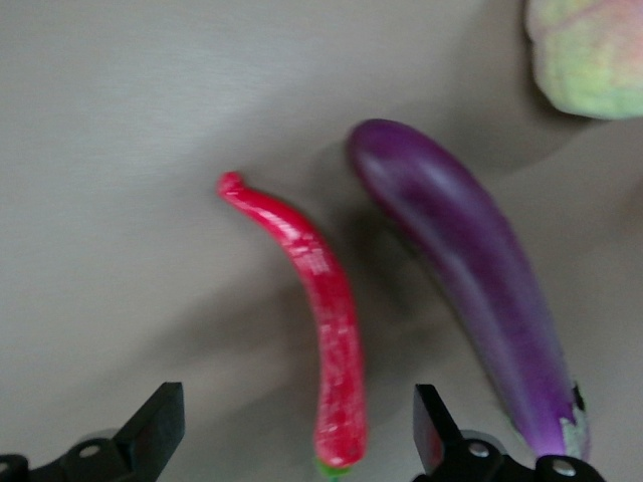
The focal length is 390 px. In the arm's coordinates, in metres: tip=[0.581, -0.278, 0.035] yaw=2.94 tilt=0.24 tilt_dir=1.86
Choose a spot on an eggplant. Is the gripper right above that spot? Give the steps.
Eggplant: pixel (429, 195)
Going straight down, the gripper lands at: (295, 338)
Error right in the picture ≈ 0.056 m
Error up in the picture ≈ 0.079 m
Picture right, in the arm's axes = (cos(yaw), sin(yaw)) = (cos(2.94), sin(2.94)) = (-0.980, 0.200)
Picture up, in the arm's axes = (-sin(yaw), cos(yaw)) = (-0.200, -0.980)
Move = error right × picture right + error up × picture up = 0.056 × (-0.980, 0.200) + 0.079 × (-0.200, -0.980) = (-0.071, -0.066) m
New position = tip + move = (0.581, -0.278) + (-0.071, -0.066) = (0.510, -0.344) m
Length of the move = √((-0.071)² + (-0.066)²) = 0.097 m
Lined up (within 0.02 m)? 0.097 ≥ 0.02, so no
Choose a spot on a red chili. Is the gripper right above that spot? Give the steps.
Red chili: pixel (340, 431)
Going straight down, the gripper lands at: (295, 338)
Error right in the picture ≈ 0.020 m
Error up in the picture ≈ -0.036 m
Picture right, in the arm's axes = (cos(yaw), sin(yaw)) = (cos(2.94), sin(2.94)) = (-0.980, 0.200)
Picture up, in the arm's axes = (-sin(yaw), cos(yaw)) = (-0.200, -0.980)
Move = error right × picture right + error up × picture up = 0.020 × (-0.980, 0.200) + (-0.036) × (-0.200, -0.980) = (-0.012, 0.039) m
New position = tip + move = (0.581, -0.278) + (-0.012, 0.039) = (0.569, -0.239) m
Length of the move = √((-0.012)² + 0.039²) = 0.041 m
Lined up (within 0.02 m)? 0.041 ≥ 0.02, so no
